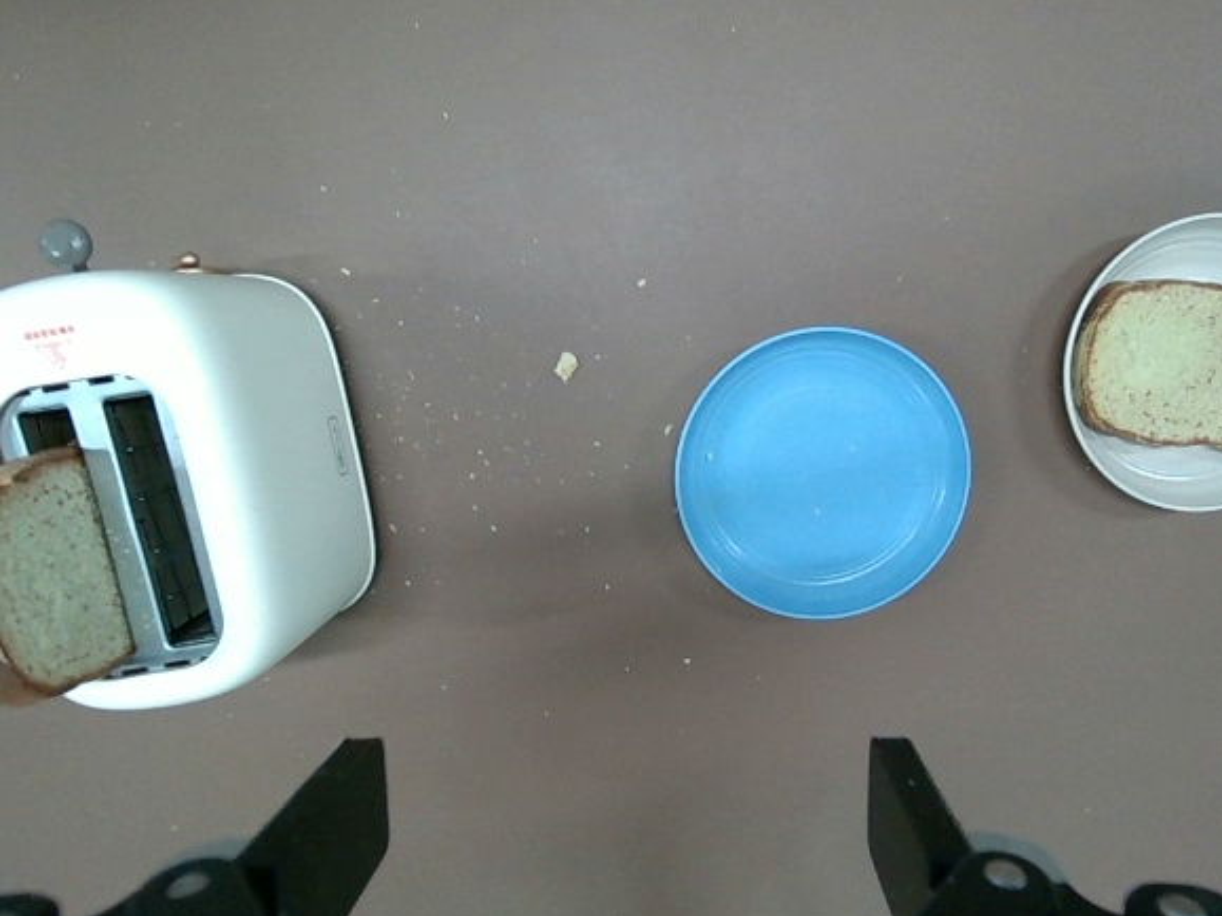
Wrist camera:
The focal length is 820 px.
1. Ignoring how they appear in the image, which is smaller: the blue plate at column 824, row 459 or the bread slice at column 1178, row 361? Answer in JSON.
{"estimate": "bread slice"}
2. Seen in the photo, is the white toaster positioned left or right of the blue plate at column 824, row 459? Answer in JSON.
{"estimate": "left"}
3. Seen in the photo, is the bread slice positioned left or right of the white toaster? Answer in JSON.
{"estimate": "right"}
